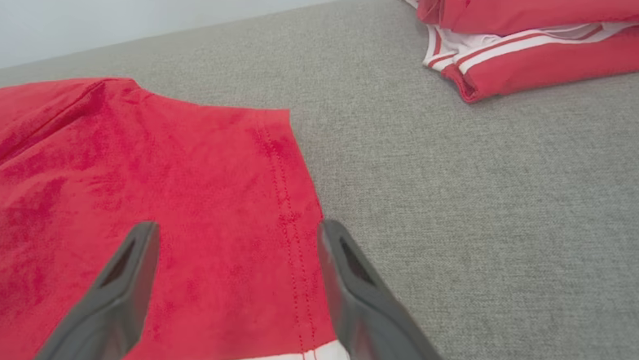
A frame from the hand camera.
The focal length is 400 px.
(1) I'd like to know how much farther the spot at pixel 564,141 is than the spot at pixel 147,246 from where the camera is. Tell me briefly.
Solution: About 120 mm further away.
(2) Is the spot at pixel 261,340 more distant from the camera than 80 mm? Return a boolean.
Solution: true
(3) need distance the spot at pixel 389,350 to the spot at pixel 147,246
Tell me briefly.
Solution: Roughly 56 mm.
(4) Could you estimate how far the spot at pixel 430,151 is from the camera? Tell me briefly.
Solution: Estimated at 212 mm.
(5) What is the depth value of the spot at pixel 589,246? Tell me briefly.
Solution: Depth: 172 mm.
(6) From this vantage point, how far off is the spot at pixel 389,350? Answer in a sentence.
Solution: That's 71 mm.
